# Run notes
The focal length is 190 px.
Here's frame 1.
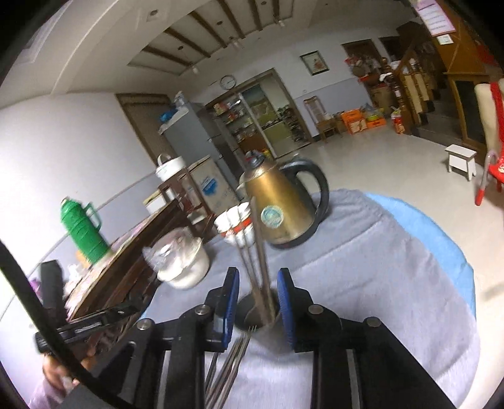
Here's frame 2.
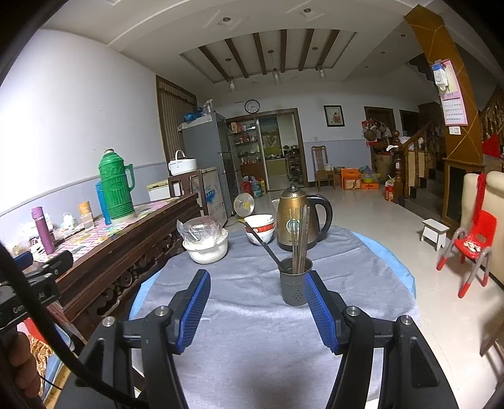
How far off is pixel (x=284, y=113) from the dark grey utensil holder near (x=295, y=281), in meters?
I get 4.783 metres.

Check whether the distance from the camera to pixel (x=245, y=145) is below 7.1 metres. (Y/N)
Y

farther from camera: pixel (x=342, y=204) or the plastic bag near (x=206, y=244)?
Probably pixel (x=342, y=204).

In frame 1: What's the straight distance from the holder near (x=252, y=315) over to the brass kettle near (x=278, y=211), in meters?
It comes to 0.249 metres.

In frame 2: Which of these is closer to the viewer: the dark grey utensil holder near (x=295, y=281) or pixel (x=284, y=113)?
The dark grey utensil holder near (x=295, y=281) is nearer.

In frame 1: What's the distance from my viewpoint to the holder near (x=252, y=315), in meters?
Approximately 0.249 metres.

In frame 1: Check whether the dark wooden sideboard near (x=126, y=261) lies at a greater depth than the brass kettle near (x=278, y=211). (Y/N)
Y

